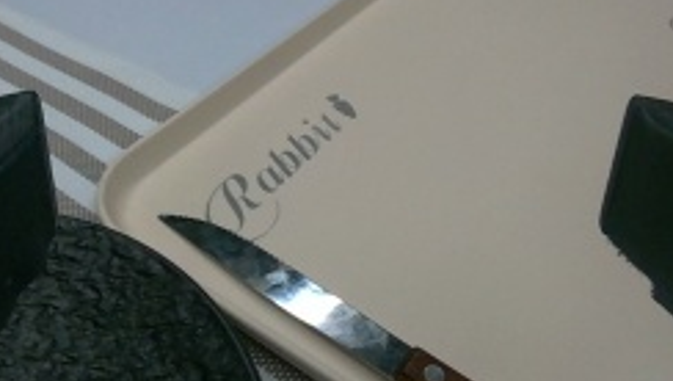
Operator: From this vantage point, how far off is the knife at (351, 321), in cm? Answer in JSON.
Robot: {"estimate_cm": 20.0}
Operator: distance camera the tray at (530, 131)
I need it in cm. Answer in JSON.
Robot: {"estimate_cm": 28.2}
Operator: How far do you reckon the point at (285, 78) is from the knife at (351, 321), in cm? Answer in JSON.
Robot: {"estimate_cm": 14.8}
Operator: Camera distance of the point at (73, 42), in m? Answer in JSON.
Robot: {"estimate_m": 0.328}
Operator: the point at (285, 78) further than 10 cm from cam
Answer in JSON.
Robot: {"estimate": true}
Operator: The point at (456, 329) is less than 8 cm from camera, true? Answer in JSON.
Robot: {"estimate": false}
